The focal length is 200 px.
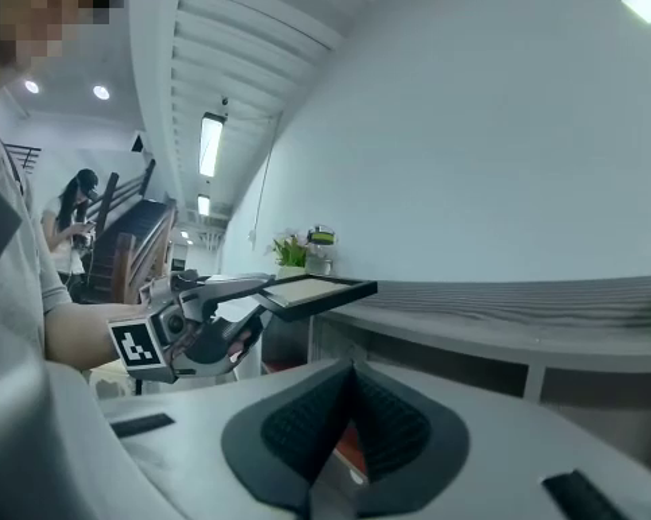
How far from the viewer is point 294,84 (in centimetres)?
139.4

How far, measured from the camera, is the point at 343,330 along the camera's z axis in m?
0.361

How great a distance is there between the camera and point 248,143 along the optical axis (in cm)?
220.9

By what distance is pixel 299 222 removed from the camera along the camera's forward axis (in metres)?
0.785

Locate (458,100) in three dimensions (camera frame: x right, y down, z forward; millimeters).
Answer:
(238, -302, 269)

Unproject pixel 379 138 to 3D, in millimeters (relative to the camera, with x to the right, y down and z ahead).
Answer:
(129, -310, 454)

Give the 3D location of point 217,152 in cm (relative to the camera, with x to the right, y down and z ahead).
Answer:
(-113.9, -108.5, 188.1)

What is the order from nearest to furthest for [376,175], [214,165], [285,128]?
[376,175] < [285,128] < [214,165]

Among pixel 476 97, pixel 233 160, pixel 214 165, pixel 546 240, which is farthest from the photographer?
pixel 233 160

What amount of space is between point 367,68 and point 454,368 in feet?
3.031

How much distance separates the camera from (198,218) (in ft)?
14.727

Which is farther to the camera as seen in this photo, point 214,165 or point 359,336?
point 214,165

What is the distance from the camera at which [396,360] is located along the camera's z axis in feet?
1.067

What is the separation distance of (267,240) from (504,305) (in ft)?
3.699

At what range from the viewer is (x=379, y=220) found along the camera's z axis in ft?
1.365

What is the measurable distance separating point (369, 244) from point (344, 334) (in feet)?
0.640

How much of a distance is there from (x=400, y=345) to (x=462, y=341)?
0.698ft

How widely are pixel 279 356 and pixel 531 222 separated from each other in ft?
2.199

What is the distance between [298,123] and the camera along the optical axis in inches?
44.01

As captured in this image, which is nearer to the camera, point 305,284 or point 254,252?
point 305,284

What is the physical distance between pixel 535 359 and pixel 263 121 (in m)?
2.443

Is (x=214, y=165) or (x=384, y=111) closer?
(x=384, y=111)

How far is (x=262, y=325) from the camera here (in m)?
0.239
